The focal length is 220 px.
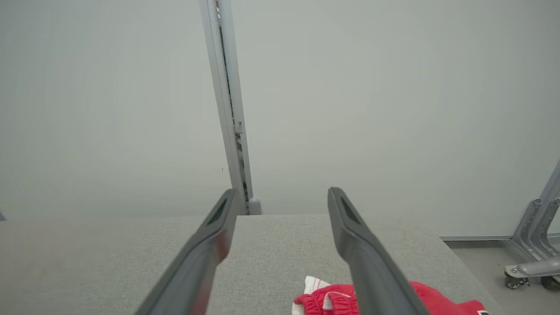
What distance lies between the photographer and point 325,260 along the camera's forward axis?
0.33 metres

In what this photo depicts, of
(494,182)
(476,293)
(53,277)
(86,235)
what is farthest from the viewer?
(494,182)

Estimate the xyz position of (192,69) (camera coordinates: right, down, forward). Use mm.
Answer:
(-236, -238, 610)

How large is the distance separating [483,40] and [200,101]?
0.73 metres

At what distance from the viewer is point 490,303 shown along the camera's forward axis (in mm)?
241

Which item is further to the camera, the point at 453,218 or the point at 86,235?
the point at 453,218

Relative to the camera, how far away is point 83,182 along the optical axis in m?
0.73

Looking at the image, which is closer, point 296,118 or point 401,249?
point 401,249

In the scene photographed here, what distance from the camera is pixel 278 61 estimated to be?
59.8cm

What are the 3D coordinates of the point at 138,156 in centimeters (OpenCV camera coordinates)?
(-44.7, -0.4, 69.2)

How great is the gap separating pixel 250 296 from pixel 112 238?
339mm

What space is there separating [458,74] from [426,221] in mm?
451

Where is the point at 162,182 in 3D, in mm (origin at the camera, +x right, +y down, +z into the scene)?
(-391, 85, 720)

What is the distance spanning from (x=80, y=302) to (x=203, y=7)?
64.4 centimetres

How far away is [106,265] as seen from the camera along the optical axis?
0.35 metres

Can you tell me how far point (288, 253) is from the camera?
1.129 feet

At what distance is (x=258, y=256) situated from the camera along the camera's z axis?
34.0 cm

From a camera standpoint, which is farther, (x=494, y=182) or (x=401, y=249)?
(x=494, y=182)

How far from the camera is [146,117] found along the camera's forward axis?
2.144 feet

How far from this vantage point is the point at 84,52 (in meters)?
0.60

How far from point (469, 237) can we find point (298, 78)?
2.569 feet

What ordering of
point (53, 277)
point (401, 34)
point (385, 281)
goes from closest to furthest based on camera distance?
point (385, 281) < point (53, 277) < point (401, 34)

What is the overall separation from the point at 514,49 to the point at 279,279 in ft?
2.48
